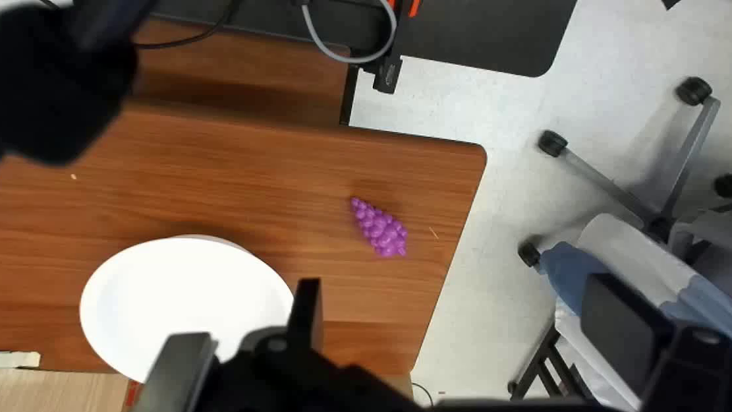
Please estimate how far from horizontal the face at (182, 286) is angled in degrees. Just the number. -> 7
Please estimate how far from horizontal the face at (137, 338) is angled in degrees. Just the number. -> 61
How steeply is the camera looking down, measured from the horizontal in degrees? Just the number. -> 59
